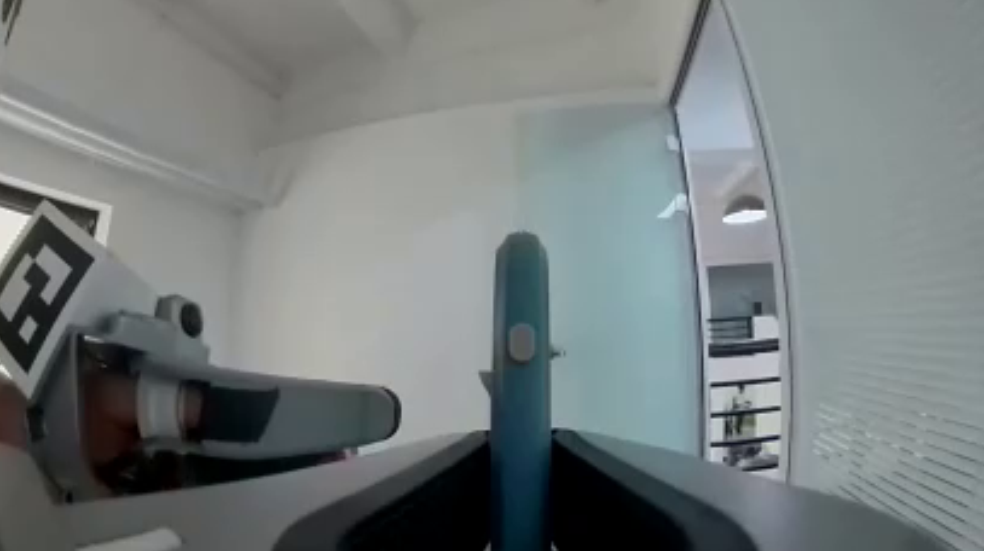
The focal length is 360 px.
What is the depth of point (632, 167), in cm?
195.0
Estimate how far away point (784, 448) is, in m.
0.788
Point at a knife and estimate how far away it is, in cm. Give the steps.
Pixel: (521, 395)
Opposite edges: (490, 429), (548, 430)
Span in the image = sqrt((548 - 490)^2 + (430 - 429)^2) = 58 px
True span: about 1.6 cm
Depth = focal length * true span / span in the image = 360 * 1.6 / 58 = 9.9 cm
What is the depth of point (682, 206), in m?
1.869
